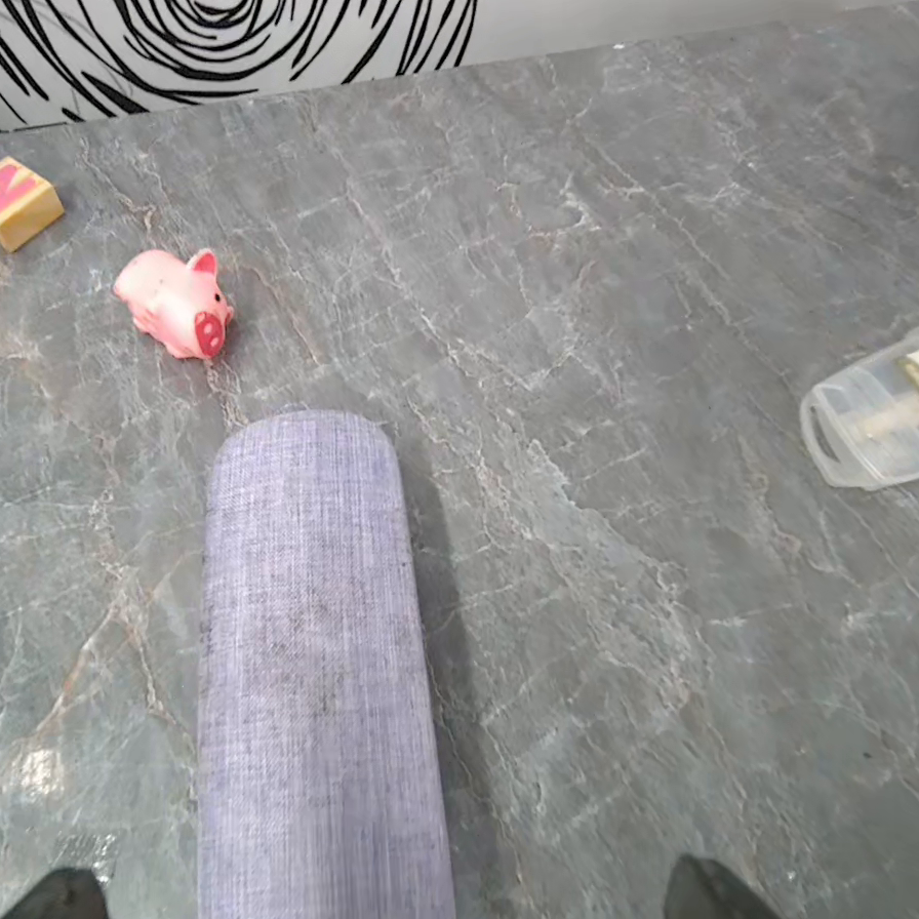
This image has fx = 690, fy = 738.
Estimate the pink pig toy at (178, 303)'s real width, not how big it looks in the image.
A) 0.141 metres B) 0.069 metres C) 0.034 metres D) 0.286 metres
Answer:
C)
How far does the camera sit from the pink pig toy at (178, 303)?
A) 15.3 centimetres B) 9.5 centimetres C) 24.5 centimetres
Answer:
C)
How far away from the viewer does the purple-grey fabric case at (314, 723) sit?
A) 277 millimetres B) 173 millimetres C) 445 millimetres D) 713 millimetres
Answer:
B)
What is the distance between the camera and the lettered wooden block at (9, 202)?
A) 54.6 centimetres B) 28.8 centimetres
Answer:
B)
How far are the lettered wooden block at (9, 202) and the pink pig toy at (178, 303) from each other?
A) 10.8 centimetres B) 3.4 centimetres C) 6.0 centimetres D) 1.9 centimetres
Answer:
A)
